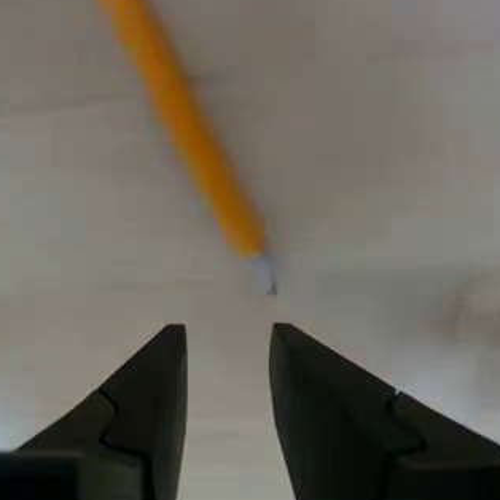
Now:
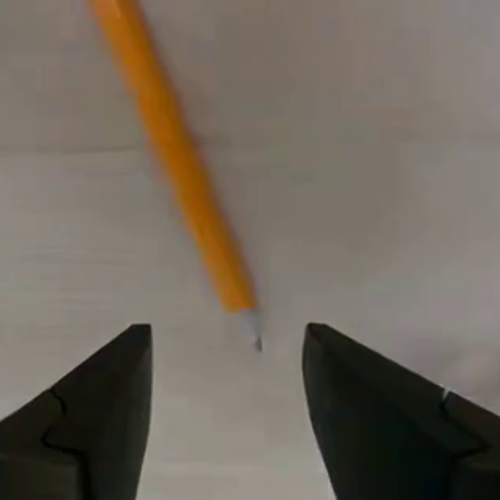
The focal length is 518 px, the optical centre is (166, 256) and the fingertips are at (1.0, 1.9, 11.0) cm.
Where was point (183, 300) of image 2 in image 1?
[192, 250]
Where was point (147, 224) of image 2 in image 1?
[148, 176]
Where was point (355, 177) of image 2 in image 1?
[356, 101]
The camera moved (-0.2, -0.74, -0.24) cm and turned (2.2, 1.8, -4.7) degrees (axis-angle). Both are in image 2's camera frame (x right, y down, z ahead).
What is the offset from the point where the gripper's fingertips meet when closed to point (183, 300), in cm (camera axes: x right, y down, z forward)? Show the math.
Same point in image 1: (192, 250)
Lens distortion: small
Without the rotation = (192, 250) rotated by (-2.2, -1.8, 4.7) degrees = (175, 271)
Shift in y = 271 - 300 = -29 px
Pixels from centre = 271 - 256 = 15 px
Depth = (focal length × move down - pixels from centre × move ahead) / shift = (518 × (-0.74) - 15 × (-0.24)) / (-29) = (-383.32 - (-3.6)) / (-29) = -379.72 / (-29) = 13.1 cm
Right of the camera = (x - centre x) × depth / focal length = (183 - 166) × 13.1 / 518 = 0.4 cm
Down from the camera = (y - centre y) × depth / focal length = (300 - 256) × 13.1 / 518 = 1.1 cm
Offset = (right, down, depth) - fingertips = (0.4, 1.1, 13.1) - (1.0, 1.9, 11.0) = (-0.6, -0.8, 2.1) cm
If I closed now, would that point be between the fingertips? no
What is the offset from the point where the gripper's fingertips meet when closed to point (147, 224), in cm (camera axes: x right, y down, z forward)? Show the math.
Same point in image 1: (148, 176)
Lens distortion: small
Without the rotation = (148, 176) rotated by (-2.2, -1.8, 4.7) degrees = (138, 194)
Shift in y = 194 - 224 = -30 px
Pixels from centre = 194 - 256 = -62 px
Depth = (focal length × move down - pixels from centre × move ahead) / shift = (518 × (-0.74) - (-62) × (-0.24)) / (-30) = (-383.32 - 14.88) / (-30) = -398.2 / (-30) = 13.3 cm
Right of the camera = (x - centre x) × depth / focal length = (147 - 166) × 13.3 / 518 = -0.5 cm
Down from the camera = (y - centre y) × depth / focal length = (224 - 256) × 13.3 / 518 = -0.8 cm
Offset = (right, down, depth) - fingertips = (-0.5, -0.8, 13.3) - (1.0, 1.9, 11.0) = (-1.5, -2.7, 2.3) cm
If I closed now, would that point be between the fingertips? no
